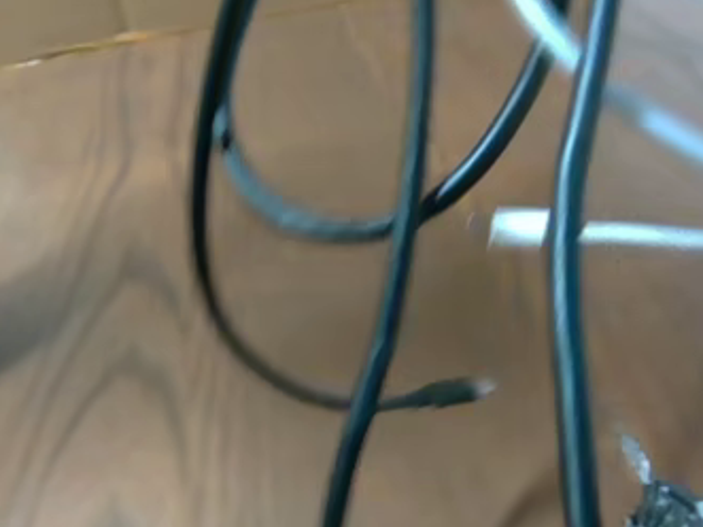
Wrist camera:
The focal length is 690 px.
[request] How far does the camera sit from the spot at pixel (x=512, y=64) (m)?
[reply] Close to 0.643 m.
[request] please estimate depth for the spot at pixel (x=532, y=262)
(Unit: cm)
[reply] The spot at pixel (x=532, y=262) sits about 40.7 cm away.
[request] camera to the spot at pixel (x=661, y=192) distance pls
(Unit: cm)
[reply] Its depth is about 45.4 cm.
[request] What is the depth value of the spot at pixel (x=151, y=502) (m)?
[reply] Maybe 0.294 m.
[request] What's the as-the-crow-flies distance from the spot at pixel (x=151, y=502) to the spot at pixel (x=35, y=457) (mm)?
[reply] roughly 72 mm
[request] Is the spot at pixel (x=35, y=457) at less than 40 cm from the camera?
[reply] yes
